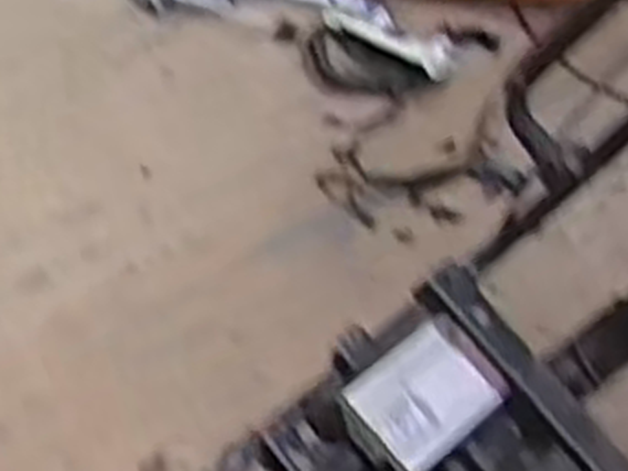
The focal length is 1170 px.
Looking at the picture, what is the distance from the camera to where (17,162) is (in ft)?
3.489

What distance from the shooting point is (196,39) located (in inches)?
46.93

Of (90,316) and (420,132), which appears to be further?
(420,132)

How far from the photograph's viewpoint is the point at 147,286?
987 millimetres

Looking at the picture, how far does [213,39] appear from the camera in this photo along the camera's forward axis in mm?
1200

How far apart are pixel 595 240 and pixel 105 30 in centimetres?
52.0

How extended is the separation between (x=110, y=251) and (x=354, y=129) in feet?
0.880

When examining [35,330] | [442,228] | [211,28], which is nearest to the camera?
[35,330]

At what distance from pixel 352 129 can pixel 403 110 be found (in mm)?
64

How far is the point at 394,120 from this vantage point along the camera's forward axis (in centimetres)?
114.7

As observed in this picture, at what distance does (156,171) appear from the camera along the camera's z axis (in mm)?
1067

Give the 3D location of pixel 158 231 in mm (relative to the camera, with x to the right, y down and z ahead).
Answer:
(-138, -3, 1029)

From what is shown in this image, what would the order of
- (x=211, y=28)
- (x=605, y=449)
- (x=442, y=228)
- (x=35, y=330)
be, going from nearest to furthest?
1. (x=605, y=449)
2. (x=35, y=330)
3. (x=442, y=228)
4. (x=211, y=28)

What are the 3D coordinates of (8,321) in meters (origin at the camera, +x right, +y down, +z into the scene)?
(-0.248, 0.070, 0.936)

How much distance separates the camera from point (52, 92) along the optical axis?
1118 millimetres

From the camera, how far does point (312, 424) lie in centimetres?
78.5

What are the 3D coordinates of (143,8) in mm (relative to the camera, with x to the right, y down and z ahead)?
(-177, -236, 1204)

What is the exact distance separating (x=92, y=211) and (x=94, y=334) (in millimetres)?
142

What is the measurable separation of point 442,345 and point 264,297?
0.209 meters

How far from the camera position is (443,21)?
3.979 feet

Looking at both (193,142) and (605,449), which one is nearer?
(605,449)

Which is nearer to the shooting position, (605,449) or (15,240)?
(605,449)

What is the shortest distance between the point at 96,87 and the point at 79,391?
35.4 centimetres
